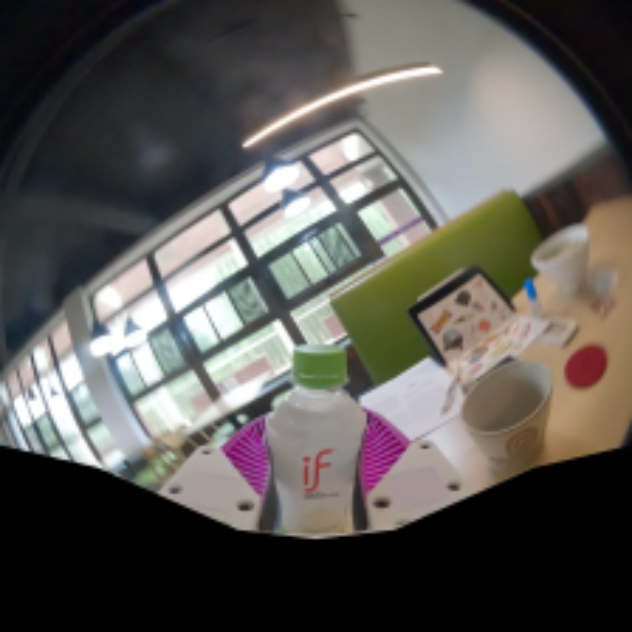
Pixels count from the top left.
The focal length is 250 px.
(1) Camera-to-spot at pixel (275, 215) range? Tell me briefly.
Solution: Close to 10.2 ft.
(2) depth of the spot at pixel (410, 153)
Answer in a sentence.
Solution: I'd estimate 7.7 ft.
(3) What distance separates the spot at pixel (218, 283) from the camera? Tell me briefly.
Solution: 10.1 ft.
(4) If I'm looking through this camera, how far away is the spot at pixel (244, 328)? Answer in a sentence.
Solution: The depth is 10.2 ft.
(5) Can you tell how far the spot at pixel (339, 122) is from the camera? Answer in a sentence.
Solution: That's 9.0 ft.
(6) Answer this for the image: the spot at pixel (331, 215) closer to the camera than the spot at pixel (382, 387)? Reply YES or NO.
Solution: NO
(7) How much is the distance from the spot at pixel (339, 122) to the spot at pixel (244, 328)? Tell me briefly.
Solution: Roughly 10.6 ft in a straight line.
